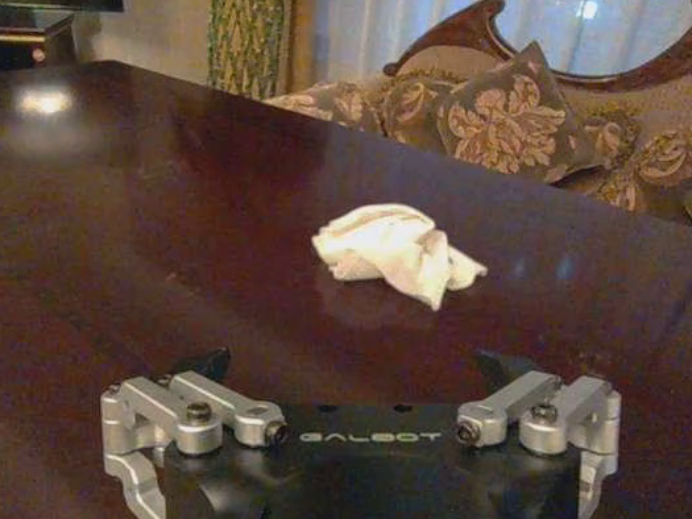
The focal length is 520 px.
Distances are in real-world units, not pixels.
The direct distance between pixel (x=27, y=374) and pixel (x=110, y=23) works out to 265.4cm.
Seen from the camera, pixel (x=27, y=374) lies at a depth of 22.5cm.
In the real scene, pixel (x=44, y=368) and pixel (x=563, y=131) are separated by 133.1cm, point to point.
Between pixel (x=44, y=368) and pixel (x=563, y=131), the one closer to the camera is pixel (x=44, y=368).
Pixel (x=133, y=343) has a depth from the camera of 25.0cm.
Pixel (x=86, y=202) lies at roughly 36.9cm from the camera.
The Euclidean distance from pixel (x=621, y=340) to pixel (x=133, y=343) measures 25.7cm.
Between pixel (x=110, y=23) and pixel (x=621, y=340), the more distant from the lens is pixel (x=110, y=23).
